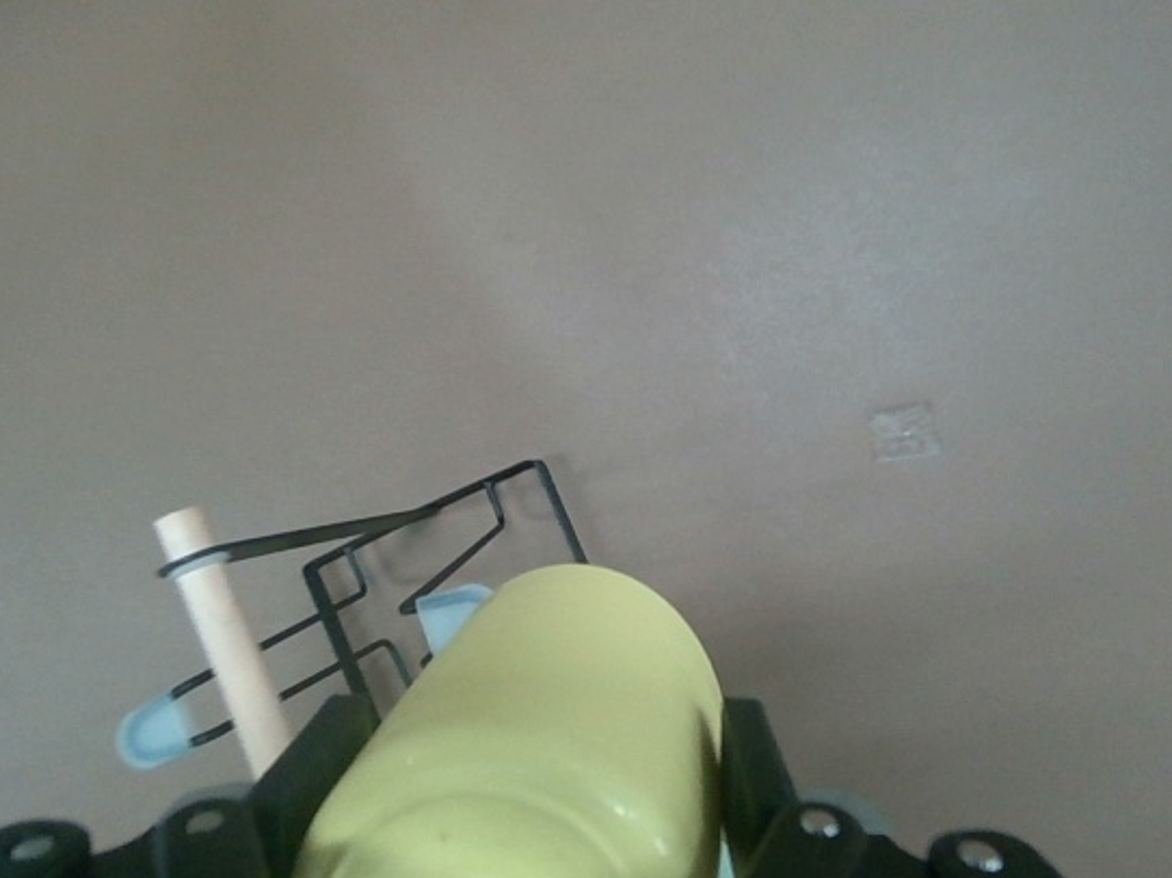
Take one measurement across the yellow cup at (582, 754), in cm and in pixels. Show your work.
Real size ≈ 5.8 cm
Edges: (360, 754), (716, 754)
Size in the image = 716 − 360 = 356 px
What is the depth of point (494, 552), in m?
0.403
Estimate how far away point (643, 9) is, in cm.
39.3
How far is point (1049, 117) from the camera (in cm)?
35.7
